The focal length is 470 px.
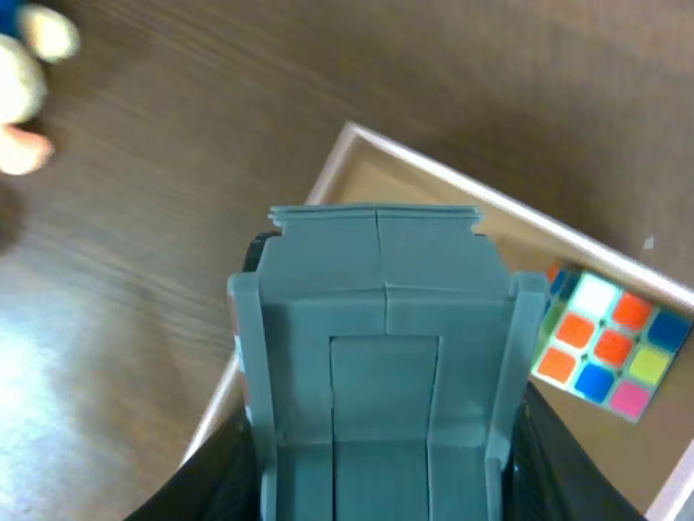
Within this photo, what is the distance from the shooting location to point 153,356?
0.313 meters

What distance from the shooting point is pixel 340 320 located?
7.6cm

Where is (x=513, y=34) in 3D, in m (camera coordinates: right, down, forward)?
(0.100, -0.136, 0.280)

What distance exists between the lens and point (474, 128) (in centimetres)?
28.5

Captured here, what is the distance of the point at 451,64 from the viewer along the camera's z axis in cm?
28.5

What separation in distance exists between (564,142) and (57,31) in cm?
32.4

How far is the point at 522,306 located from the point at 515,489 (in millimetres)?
33

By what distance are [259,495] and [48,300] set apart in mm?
303

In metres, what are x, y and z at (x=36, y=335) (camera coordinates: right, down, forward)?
(-0.216, 0.052, 0.322)

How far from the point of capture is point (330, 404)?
0.272 ft

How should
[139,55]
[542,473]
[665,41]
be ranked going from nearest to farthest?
[542,473] < [665,41] < [139,55]

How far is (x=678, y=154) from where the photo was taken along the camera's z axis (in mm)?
274

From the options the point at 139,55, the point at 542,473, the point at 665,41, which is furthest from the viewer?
the point at 139,55

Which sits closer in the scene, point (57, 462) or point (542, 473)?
point (542, 473)

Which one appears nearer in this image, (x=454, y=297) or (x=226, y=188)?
(x=454, y=297)

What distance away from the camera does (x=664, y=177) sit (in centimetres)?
27.5

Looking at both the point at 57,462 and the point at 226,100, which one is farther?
the point at 57,462

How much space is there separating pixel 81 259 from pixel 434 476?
1.003 ft

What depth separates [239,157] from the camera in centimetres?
30.1

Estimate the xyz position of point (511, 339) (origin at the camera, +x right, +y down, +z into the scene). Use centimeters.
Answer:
(2.7, 1.3, 7.7)

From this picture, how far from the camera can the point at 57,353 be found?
0.321 meters

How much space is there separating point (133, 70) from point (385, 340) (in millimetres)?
305

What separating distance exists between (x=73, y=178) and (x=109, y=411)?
0.161 metres
